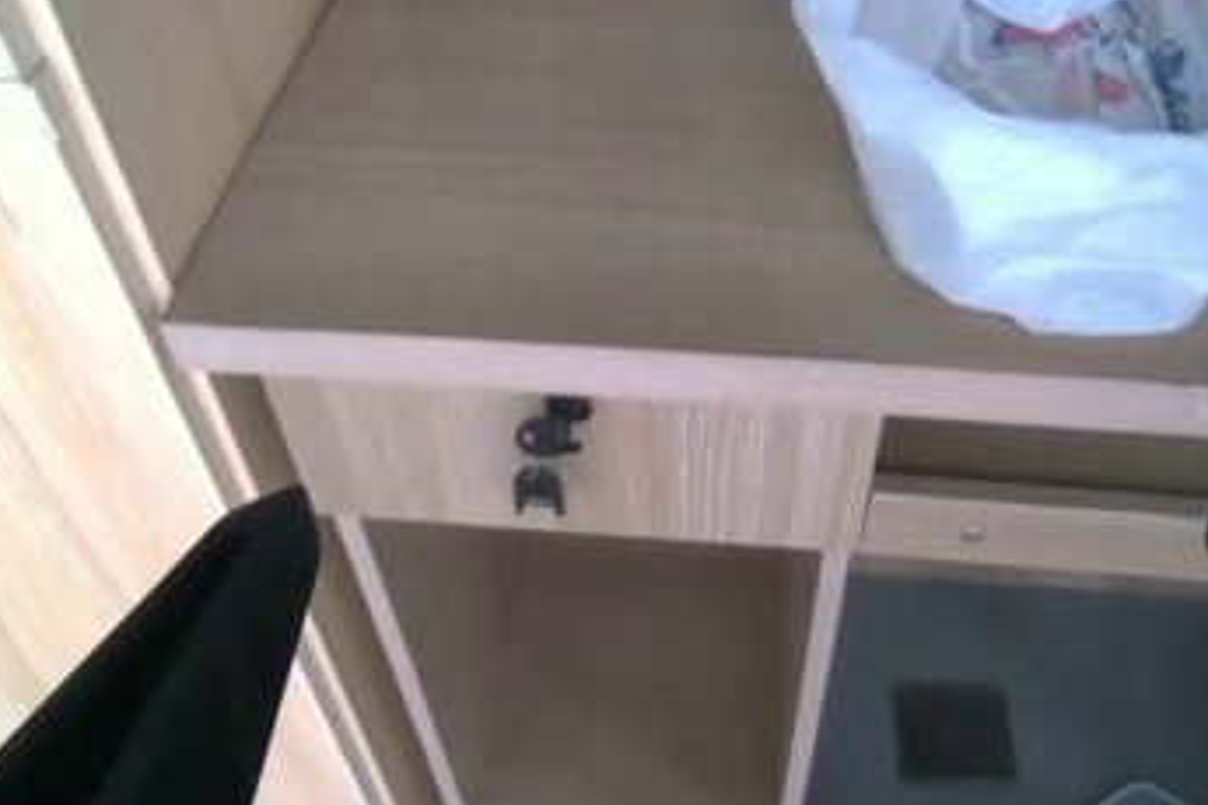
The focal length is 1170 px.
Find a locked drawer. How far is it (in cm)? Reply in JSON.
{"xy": [446, 456], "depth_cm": 57.3}
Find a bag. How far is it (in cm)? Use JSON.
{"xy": [1115, 78], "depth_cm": 61.5}
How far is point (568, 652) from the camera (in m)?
1.054
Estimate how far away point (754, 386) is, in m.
0.504
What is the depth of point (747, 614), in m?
1.084
